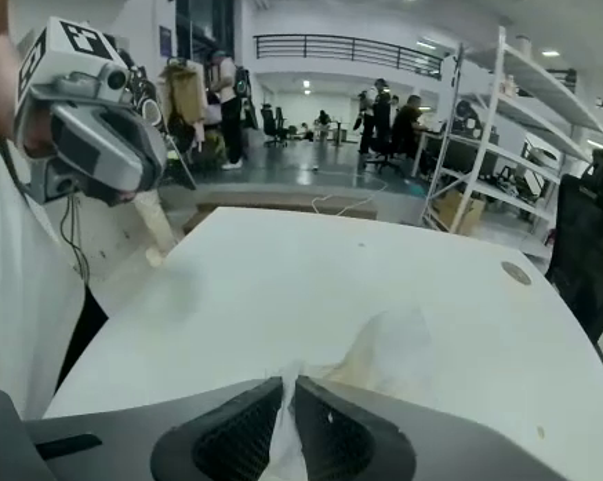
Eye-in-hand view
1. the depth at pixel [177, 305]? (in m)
0.168 m
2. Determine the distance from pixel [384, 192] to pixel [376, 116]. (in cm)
140.6 cm
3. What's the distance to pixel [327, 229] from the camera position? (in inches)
12.0 in
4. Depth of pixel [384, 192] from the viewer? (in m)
2.338 m
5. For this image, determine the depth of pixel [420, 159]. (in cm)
301.3 cm
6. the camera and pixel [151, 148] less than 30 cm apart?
yes
